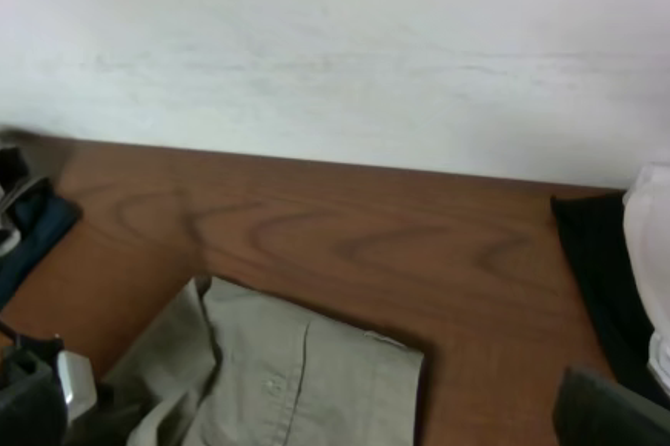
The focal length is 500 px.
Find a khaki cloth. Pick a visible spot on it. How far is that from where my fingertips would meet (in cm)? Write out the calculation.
Where the fingertips would meet: pixel (305, 410), depth ~ 9.5 cm
Khaki cloth: pixel (281, 388), depth ~ 45.6 cm
Forward = object depth - fingertip depth = 45.6 - 9.5 = 36.1 cm
Right of the fingertips ~ -2.2 cm
Down from the fingertips ~ 11.3 cm
Distance = sqrt(forward**2 + right**2 + down**2) = sqrt(36.1**2 + (-2.2)**2 + 11.3**2) = 37.9 cm
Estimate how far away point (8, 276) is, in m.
0.607
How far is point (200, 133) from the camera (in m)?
0.624
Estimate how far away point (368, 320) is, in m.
0.468
